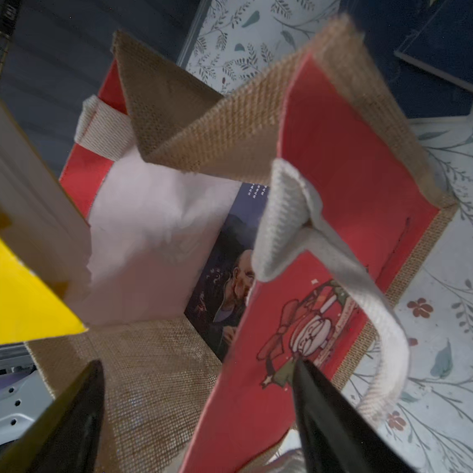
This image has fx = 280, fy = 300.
The arm's lateral step to align the jaws with the dark book at (231,268) is 27 mm to the right.
Measured along the approach axis, the fingertips are short of the dark book at (231,268) by 178 mm.
